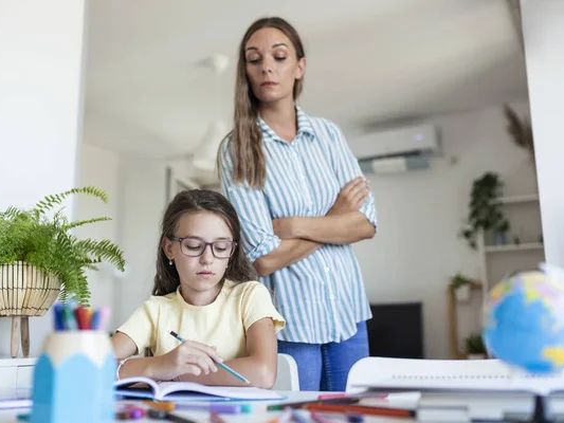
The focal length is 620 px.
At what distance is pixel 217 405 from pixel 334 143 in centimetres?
115

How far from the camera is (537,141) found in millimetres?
2433

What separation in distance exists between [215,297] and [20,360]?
0.48m

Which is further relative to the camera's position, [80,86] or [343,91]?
[343,91]

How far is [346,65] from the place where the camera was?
4.58 metres

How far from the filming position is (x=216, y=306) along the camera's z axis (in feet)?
4.60

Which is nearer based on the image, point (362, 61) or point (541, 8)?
point (541, 8)

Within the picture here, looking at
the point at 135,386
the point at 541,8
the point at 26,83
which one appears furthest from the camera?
the point at 541,8

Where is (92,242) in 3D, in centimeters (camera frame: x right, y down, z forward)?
(-54, 9, 177)

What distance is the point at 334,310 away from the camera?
61.8 inches

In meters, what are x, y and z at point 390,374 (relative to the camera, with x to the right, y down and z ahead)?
(0.18, 0.27, 1.01)

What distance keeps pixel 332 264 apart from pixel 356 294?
10cm

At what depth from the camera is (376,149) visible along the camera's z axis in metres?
5.53

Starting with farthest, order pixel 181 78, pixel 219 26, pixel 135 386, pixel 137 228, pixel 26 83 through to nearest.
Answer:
1. pixel 137 228
2. pixel 181 78
3. pixel 219 26
4. pixel 26 83
5. pixel 135 386

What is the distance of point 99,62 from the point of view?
4.48 metres

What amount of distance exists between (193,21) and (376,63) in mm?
1422

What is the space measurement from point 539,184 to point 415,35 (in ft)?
6.69

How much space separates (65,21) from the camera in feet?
7.16

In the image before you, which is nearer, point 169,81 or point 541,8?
point 541,8

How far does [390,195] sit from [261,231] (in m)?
4.43

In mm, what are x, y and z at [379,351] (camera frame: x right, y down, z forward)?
(848, 1220, 5354)

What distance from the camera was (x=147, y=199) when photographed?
6681 millimetres

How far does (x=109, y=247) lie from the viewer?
69.4 inches
